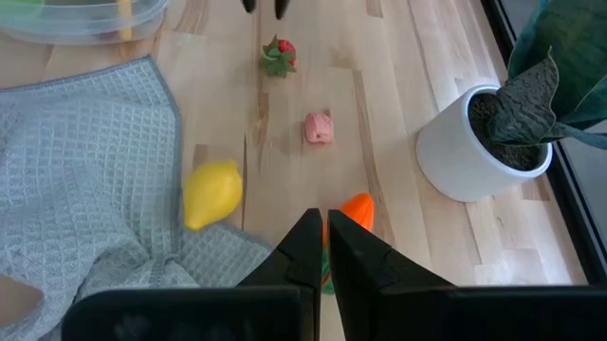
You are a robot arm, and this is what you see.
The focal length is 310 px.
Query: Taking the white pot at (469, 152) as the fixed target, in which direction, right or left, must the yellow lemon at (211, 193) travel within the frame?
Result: right
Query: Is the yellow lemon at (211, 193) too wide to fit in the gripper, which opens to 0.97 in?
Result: yes
